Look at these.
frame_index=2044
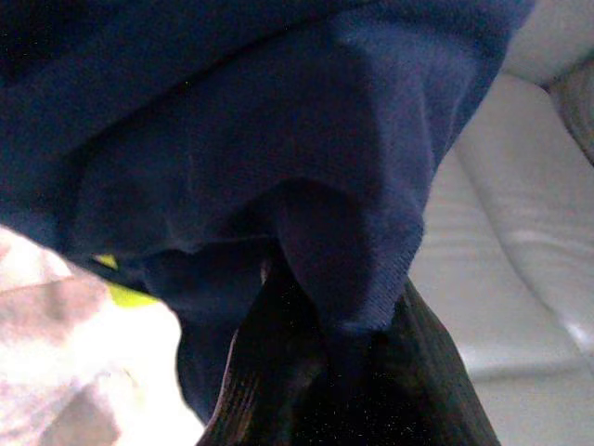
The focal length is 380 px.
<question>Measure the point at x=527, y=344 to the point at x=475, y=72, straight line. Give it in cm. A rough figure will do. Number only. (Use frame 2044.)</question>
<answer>43</answer>
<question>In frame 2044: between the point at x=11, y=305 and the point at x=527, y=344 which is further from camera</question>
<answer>point at x=11, y=305</answer>
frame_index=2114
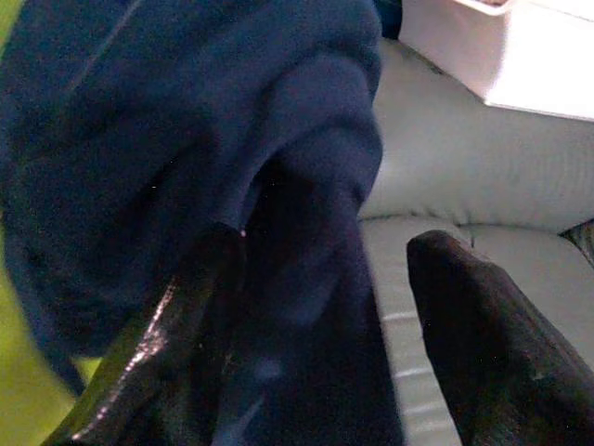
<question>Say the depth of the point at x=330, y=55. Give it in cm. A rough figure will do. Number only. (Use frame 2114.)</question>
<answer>11</answer>
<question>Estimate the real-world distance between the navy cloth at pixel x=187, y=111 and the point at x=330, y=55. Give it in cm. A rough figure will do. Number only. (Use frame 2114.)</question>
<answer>5</answer>
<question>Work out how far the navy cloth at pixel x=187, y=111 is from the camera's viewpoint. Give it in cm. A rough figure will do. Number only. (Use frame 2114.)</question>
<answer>9</answer>
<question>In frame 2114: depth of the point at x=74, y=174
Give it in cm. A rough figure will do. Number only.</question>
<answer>9</answer>
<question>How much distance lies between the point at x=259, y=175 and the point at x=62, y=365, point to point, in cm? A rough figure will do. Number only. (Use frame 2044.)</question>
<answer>77</answer>
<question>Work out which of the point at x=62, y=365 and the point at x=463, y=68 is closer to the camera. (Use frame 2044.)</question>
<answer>point at x=463, y=68</answer>
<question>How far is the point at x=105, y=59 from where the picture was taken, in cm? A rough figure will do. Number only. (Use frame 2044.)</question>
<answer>6</answer>
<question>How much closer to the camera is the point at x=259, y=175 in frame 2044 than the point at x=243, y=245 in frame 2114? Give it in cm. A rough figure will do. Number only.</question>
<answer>3</answer>
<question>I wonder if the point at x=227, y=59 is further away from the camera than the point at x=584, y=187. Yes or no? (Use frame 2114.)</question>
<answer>No</answer>
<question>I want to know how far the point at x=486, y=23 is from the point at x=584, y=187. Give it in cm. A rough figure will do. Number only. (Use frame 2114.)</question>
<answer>33</answer>
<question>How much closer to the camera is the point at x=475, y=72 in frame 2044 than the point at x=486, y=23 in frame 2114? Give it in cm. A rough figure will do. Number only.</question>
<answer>44</answer>
